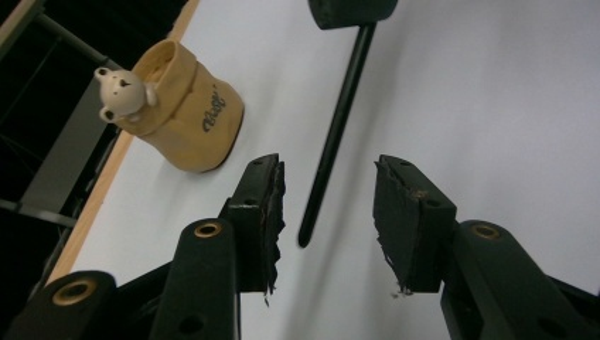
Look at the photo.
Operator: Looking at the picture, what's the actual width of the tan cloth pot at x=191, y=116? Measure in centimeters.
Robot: 9.3
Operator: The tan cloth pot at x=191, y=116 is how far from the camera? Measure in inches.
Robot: 8.9
